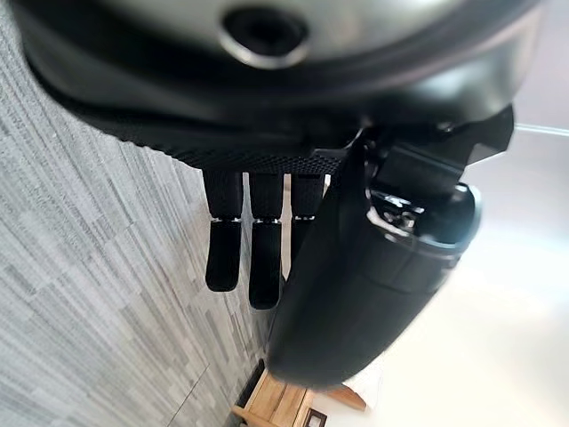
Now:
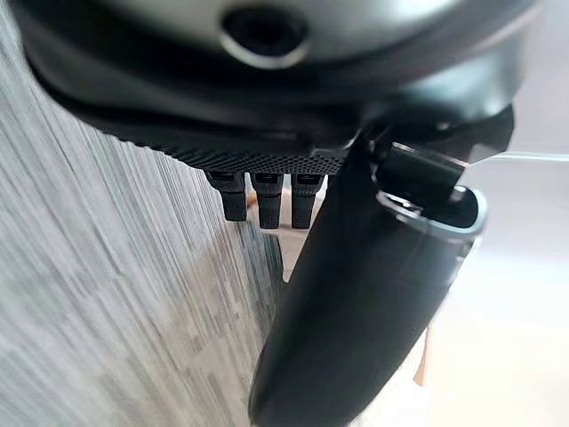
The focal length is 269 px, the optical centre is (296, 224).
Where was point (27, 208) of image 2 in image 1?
[55, 162]
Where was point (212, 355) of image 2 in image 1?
[209, 295]
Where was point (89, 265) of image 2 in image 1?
[107, 213]
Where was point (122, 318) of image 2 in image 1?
[135, 260]
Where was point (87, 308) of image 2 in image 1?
[107, 250]
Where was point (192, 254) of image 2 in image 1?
[189, 206]
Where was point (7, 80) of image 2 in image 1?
hidden
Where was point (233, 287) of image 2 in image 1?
hidden
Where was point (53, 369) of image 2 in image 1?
[84, 300]
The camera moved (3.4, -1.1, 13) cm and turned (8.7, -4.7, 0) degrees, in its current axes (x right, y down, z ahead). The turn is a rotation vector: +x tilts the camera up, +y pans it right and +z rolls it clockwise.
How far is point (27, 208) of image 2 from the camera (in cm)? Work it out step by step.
In image 1: (55, 162)
Lens distortion: small
With the camera's turn undone = (55, 162) rotated by (-8.7, 4.7, 0) degrees = (97, 206)
Shift in x = 97 − 27 = 70 px
Pixels from centre = 97 − 296 = -199 px
Depth = (focal length × move right − pixels from centre × move ahead) / shift = (269 × 3.4 − (-199) × 13) / 70 = (914.6 − (-2587)) / 70 = 3501.6 / 70 = 50.0 cm
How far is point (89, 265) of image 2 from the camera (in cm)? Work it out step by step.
In image 1: (107, 213)
Lens distortion: small
With the camera's turn undone = (107, 213) rotated by (-8.7, 4.7, 0) degrees = (137, 254)
Shift in x = 137 − 89 = 48 px
Pixels from centre = 137 − 296 = -159 px
Depth = (focal length × move right − pixels from centre × move ahead) / shift = (269 × 3.4 − (-159) × 13) / 48 = (914.6 − (-2067)) / 48 = 2981.6 / 48 = 62.1 cm
